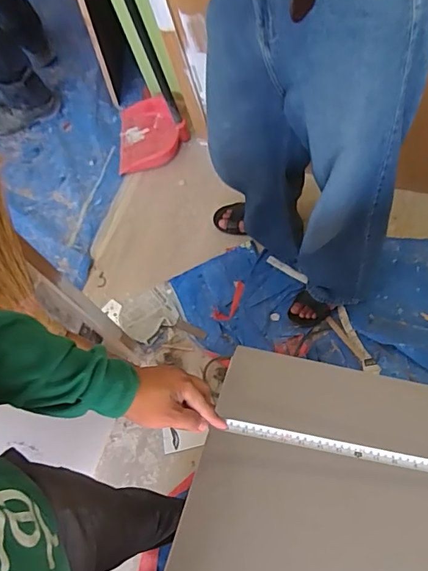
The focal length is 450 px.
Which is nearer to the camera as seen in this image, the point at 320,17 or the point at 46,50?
the point at 320,17

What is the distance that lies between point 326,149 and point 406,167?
0.738 meters

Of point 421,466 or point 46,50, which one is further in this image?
point 46,50

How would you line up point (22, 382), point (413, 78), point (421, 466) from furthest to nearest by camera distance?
point (413, 78), point (421, 466), point (22, 382)

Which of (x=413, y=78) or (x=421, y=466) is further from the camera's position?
(x=413, y=78)

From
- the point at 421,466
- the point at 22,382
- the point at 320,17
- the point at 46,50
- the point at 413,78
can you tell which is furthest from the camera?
the point at 46,50

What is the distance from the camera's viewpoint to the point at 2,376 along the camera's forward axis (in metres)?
0.450

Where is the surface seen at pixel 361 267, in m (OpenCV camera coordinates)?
(0.389, -0.030, 1.143)

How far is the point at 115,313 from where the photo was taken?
1563 mm

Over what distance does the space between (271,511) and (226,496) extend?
69 mm

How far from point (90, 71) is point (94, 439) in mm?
1466

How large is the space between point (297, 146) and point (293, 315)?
1.743 feet

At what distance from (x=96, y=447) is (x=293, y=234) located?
0.861 meters

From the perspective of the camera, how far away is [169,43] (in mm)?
1601

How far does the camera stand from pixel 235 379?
2.213 ft

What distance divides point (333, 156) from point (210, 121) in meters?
0.332

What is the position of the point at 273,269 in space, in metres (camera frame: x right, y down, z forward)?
(0.214, -0.025, 1.498)

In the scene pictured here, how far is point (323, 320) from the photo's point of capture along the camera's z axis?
135.2 cm

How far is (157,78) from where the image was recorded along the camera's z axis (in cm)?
182.3

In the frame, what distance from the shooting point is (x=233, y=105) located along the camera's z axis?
963 millimetres

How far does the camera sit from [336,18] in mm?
638

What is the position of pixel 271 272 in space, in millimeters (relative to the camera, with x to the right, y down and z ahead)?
(205, -13, 1490)

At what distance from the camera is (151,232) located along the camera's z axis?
1.692 m
